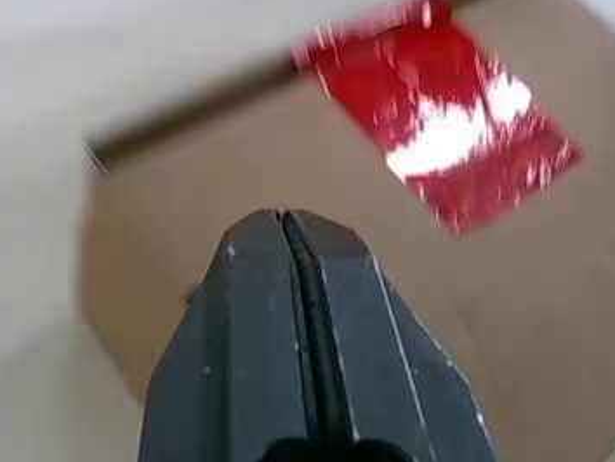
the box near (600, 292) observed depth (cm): 13.5
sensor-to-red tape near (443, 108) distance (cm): 14.8
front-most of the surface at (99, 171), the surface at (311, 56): surface at (99, 171)
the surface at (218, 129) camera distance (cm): 12.5
